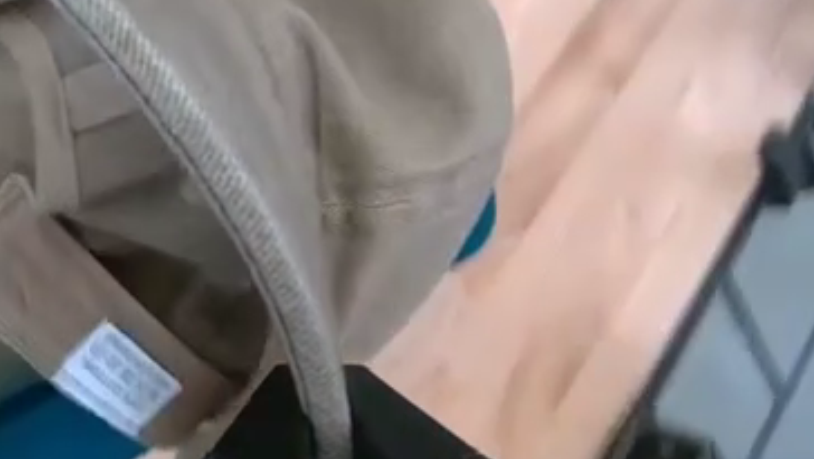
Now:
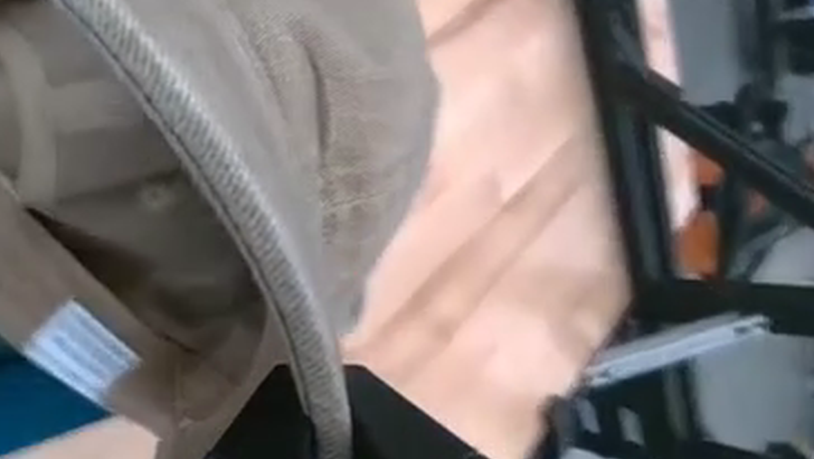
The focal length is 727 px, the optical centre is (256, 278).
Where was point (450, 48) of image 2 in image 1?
out of view
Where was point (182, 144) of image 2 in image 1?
moved
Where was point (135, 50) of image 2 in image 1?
moved
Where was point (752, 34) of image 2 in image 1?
out of view
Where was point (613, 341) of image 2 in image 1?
out of view
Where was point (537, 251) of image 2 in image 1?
out of view
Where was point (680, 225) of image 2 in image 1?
out of view
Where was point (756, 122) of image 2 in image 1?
out of view
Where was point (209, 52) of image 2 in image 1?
moved
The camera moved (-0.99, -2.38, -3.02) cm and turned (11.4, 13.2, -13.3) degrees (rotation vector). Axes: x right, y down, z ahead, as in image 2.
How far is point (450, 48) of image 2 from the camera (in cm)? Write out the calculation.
Match in image 1: out of view, so can't triangulate
Depth: about 48.0 cm
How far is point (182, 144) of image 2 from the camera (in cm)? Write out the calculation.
Match in image 1: it moved, so can't triangulate
Depth: about 7.9 cm
